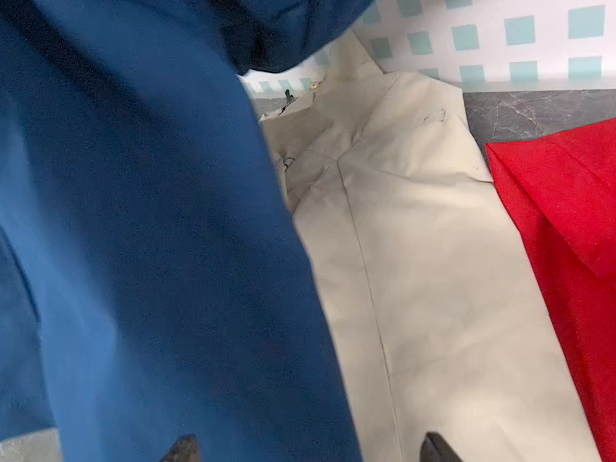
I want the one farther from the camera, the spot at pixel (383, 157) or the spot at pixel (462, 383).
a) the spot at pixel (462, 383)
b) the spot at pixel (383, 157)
b
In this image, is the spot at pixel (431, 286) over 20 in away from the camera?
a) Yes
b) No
b
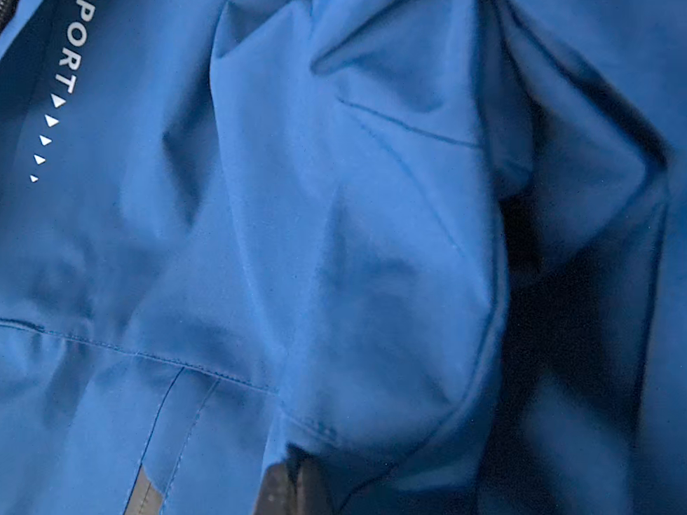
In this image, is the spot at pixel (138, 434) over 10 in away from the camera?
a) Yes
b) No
b
